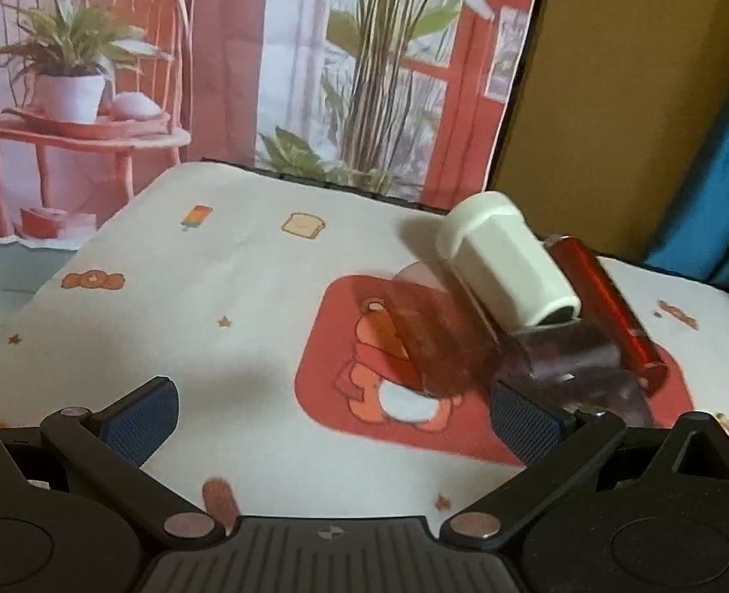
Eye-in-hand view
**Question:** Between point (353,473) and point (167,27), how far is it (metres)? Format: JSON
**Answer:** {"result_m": 0.652}

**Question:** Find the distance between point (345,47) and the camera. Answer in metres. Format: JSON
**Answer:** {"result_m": 0.638}

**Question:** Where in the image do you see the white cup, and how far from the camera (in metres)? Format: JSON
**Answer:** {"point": [510, 262], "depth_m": 0.407}

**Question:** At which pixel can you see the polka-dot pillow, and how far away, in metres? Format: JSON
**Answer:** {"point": null, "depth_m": null}

